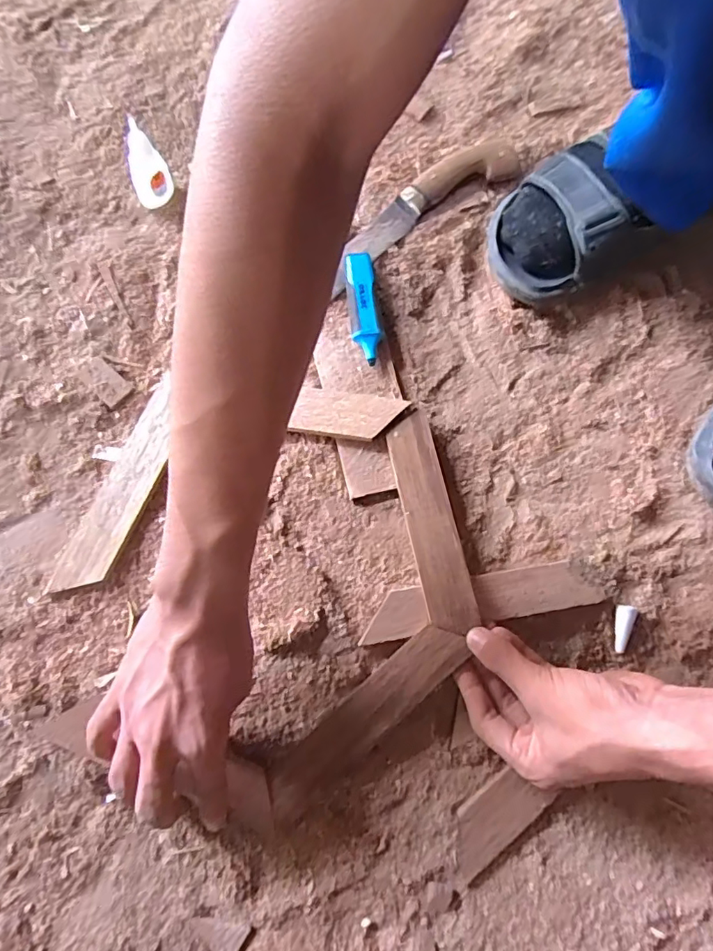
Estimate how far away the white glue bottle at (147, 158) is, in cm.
46.6
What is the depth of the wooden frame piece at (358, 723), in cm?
38.4
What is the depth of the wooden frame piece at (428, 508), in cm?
41.7
